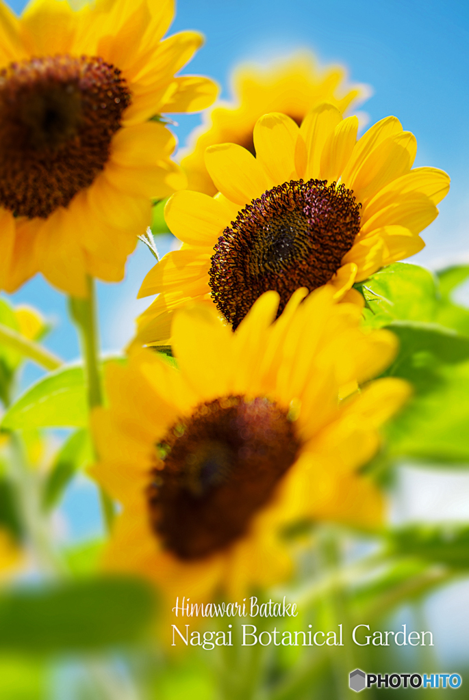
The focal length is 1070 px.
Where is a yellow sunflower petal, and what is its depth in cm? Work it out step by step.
Pixel: (203, 351)
Opposite edges: (192, 308), (215, 398)
Size in pixels = sqrt((215 - 192)^2 + (398 - 308)^2) = 93 px
Real size: about 4.2 cm
Distance = focal length * real size / size in pixels = 1070 * 4.2 / 93 = 48.3 cm
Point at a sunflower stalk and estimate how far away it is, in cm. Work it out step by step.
Pixel: (90, 368)
Opposite edges: (88, 275), (109, 529)
Size in pixels = sqrt((109 - 88)^2 + (529 - 275)^2) = 255 px
Real size: about 12.4 cm
Distance = focal length * real size / size in pixels = 1070 * 12.4 / 255 = 52.0 cm
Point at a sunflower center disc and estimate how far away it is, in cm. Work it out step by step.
Pixel: (218, 473)
Opposite edges: (166, 546), (272, 402)
Size in pixels = sqrt((272 - 166)^2 + (546 - 402)^2) = 179 px
Real size: about 7.7 cm
Distance = focal length * real size / size in pixels = 1070 * 7.7 / 179 = 46.0 cm
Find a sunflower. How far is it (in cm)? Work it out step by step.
Pixel: (243, 440)
Opposite edges: (109, 566), (386, 331)
Size in pixels = sqrt((386 - 109)^2 + (566 - 331)^2) = 363 px
Real size: about 15.4 cm
Distance = focal length * real size / size in pixels = 1070 * 15.4 / 363 = 45.4 cm
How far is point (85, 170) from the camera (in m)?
0.59
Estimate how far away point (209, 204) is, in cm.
64.7
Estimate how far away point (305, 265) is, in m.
0.63
